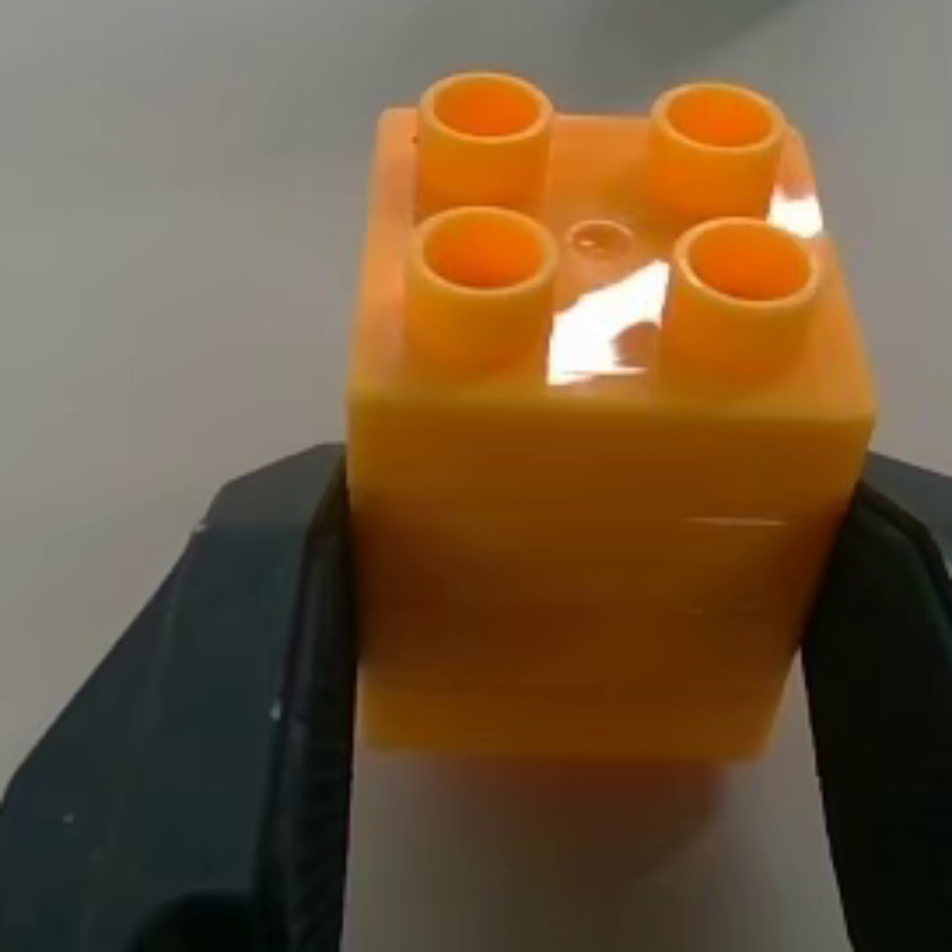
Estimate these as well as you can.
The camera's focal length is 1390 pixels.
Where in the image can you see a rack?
rack not found
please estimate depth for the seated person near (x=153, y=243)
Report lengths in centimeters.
seated person not found
Find the yellow-orange cube and give the pixel.
(x=610, y=439)
